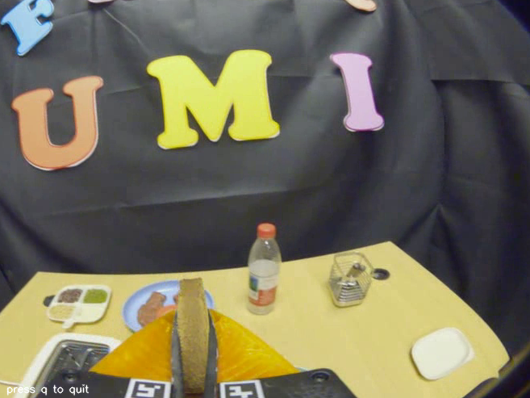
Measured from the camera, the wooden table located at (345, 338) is 42.8cm away.
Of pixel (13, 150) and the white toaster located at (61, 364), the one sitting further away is pixel (13, 150).
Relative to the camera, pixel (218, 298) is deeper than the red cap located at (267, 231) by 10.2cm.
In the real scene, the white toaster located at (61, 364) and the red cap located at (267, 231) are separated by 42.0cm, point to point.
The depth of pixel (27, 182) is 56.1cm.
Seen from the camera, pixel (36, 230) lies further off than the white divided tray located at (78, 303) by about 13.9cm.
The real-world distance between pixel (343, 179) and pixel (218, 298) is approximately 57.4cm.
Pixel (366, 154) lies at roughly 83.9cm from the camera.
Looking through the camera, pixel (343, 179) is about 84.8cm away.
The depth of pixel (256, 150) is 75.7cm.
